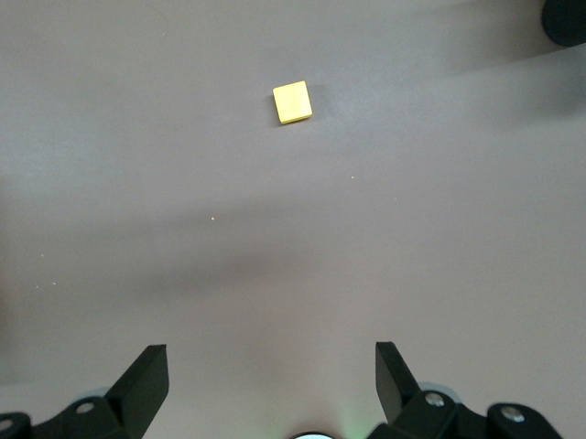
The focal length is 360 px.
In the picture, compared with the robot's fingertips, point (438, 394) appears lower.
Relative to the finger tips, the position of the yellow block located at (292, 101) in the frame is higher.
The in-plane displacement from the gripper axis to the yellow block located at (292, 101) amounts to 1.0 cm to the right and 19.2 cm up.
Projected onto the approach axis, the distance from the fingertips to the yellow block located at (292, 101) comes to 38.3 cm.
